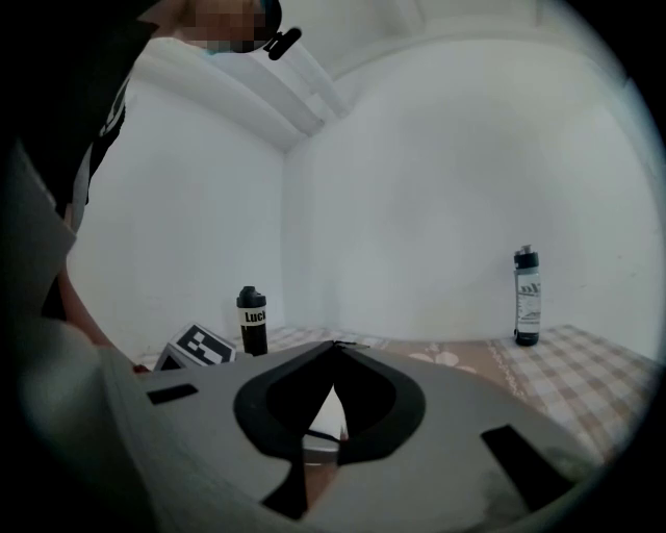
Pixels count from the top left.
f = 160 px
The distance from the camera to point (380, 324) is 52.7 centimeters.
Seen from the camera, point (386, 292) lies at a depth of 52.3 centimeters.
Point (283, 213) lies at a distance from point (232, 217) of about 29.7 centimeters.
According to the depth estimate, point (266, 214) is 79.8 centimeters from the camera.
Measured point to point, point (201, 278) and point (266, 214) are 46.3 centimeters apart.
